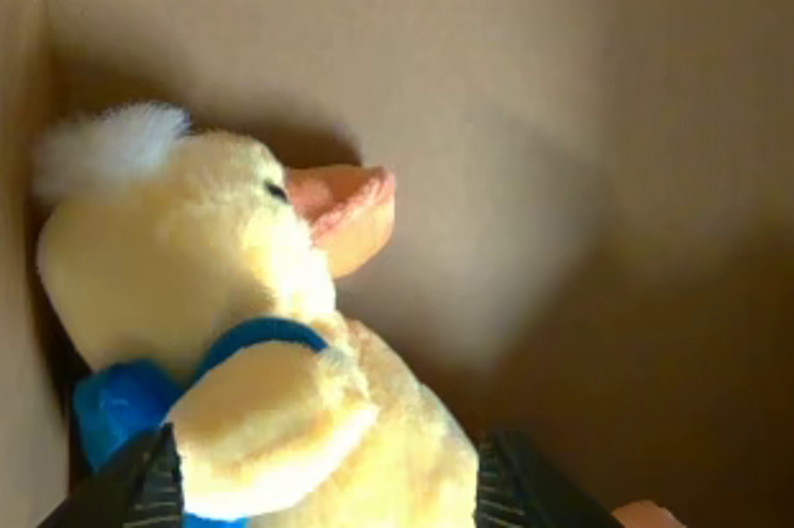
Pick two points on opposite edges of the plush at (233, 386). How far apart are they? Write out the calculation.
Actual size ≈ 5.6 cm
Opposite edges: (80, 425), (388, 347)
Size in pixels = sqrt((388 - 80)^2 + (425 - 347)^2) = 318 px
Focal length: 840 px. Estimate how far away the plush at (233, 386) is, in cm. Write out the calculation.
Distance = focal length * actual size / size in pixels = 840 * 5.6 / 318 = 14.8 cm
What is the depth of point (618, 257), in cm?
20.3
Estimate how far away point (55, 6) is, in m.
0.174
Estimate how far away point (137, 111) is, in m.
0.151
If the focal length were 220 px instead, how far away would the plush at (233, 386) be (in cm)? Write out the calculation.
Distance = focal length * actual size / size in pixels = 220 * 5.6 / 318 = 3.9 cm
